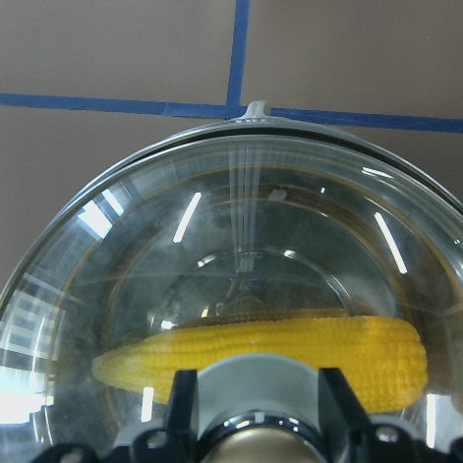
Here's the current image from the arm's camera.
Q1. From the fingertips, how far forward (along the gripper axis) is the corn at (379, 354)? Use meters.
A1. Roughly 0.069 meters

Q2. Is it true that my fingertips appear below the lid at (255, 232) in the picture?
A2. Yes

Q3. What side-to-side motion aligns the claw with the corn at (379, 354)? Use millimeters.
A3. 67 millimeters right

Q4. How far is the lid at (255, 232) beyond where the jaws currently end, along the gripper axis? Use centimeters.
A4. Roughly 11.9 centimeters

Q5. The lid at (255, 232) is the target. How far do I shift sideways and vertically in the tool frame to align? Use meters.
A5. 0.007 meters right; 0.045 meters up

